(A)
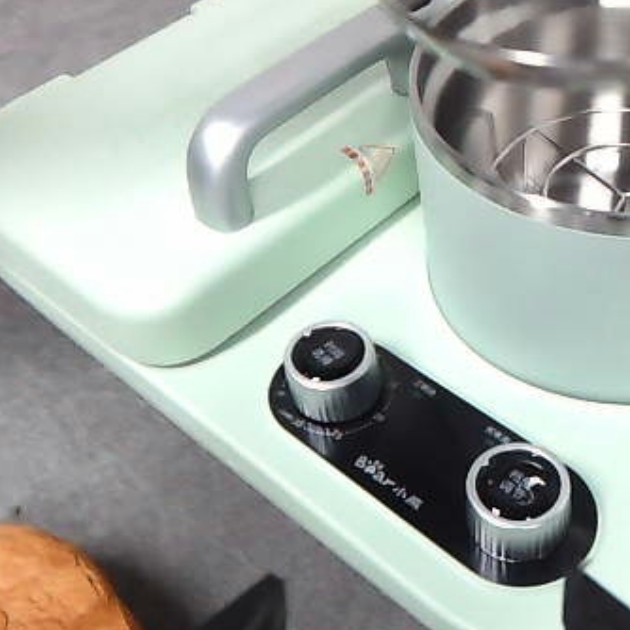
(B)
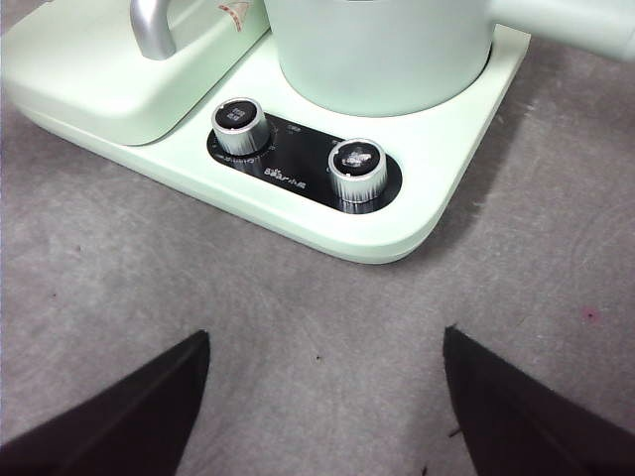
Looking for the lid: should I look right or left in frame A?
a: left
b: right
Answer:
b
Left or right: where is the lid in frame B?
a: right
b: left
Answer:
b
